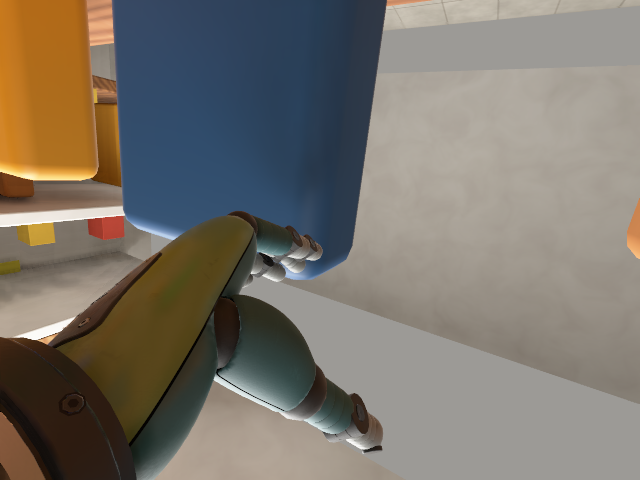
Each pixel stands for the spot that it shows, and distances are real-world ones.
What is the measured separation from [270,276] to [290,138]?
129mm

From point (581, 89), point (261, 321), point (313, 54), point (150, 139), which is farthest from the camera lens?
point (581, 89)

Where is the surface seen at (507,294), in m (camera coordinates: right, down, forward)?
(2.055, 0.597, 3.323)

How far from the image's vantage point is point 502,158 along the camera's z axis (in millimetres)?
3135

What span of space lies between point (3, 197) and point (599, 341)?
4.756 meters

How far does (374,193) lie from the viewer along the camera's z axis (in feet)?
12.647

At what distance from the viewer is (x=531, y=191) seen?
3.064m

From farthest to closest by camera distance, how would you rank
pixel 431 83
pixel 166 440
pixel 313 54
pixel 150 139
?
pixel 431 83, pixel 150 139, pixel 313 54, pixel 166 440

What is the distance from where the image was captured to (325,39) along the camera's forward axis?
0.812 feet

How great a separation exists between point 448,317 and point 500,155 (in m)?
1.915

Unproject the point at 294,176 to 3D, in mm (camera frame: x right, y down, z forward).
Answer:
(-23, -58, 278)

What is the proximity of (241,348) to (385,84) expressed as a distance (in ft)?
13.199

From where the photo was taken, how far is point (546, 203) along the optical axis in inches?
118.97

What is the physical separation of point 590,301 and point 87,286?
426.4 centimetres

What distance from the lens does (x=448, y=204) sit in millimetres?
3458

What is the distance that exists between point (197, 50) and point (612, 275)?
390.2 centimetres

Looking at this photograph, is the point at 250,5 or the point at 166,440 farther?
the point at 250,5

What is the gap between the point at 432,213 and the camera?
3558 millimetres

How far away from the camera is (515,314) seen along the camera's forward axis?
3.319 metres

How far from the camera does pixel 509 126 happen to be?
3061 mm

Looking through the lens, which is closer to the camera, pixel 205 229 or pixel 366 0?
pixel 205 229

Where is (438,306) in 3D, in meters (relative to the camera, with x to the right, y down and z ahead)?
(1.448, 0.813, 3.706)
